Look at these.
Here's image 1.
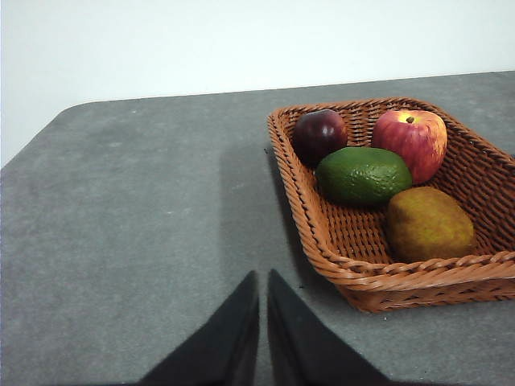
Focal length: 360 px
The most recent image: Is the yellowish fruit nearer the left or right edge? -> right
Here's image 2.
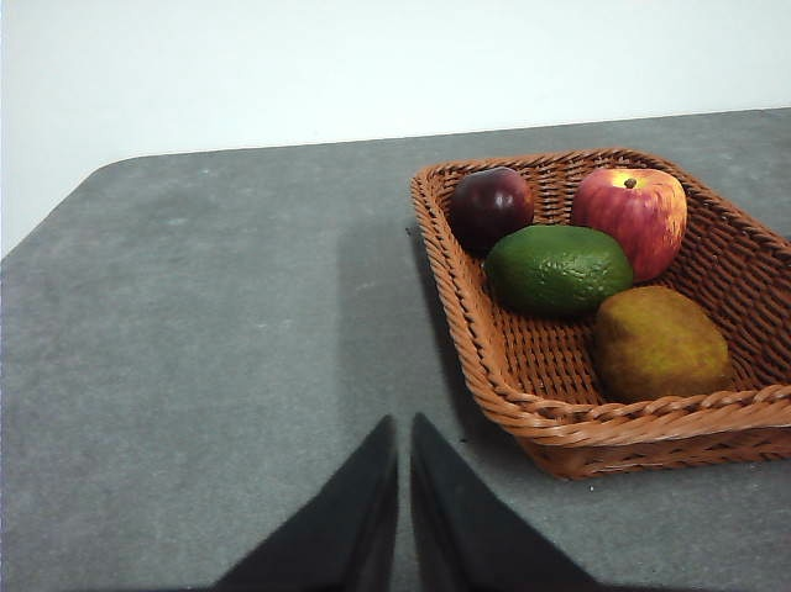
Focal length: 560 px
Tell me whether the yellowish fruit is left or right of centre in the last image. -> right
